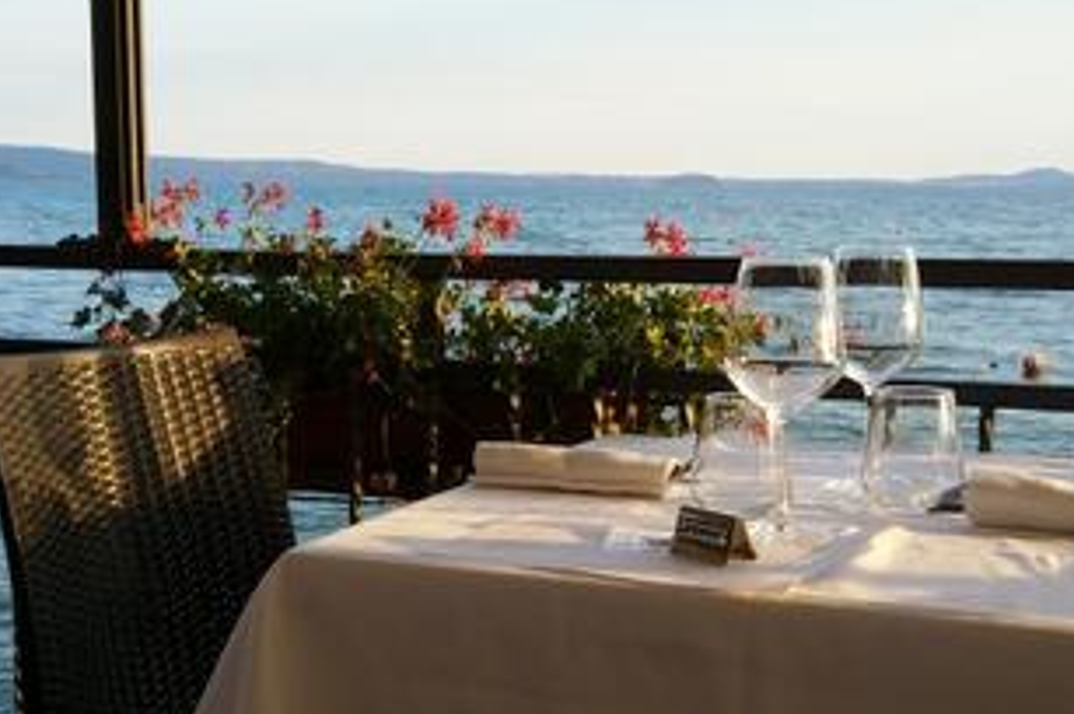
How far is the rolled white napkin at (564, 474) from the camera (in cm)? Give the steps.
Opposite edges: (472, 459), (677, 474)
Actual span ≈ 21.3 cm
Span in the image = √((677 − 472)² + (474 − 459)²) = 206 px
Focal length ≈ 1640 px
Distance from the camera = focal length × actual span / span in the image = 1640 × 21.3 / 206 = 169.6 cm
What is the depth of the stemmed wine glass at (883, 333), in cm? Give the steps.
Opposite edges: (861, 246), (874, 402)
Actual span ≈ 15.5 cm
Span in the image = √((874 − 861)² + (402 − 246)²) = 157 px
Distance from the camera = focal length × actual span / span in the image = 1640 × 15.5 / 157 = 161.9 cm
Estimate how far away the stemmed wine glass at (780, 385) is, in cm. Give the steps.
Opposite edges: (780, 258), (780, 523)
Actual span ≈ 25.2 cm
Span in the image = 523 − 258 = 265 px
Distance from the camera = focal length × actual span / span in the image = 1640 × 25.2 / 265 = 156.0 cm
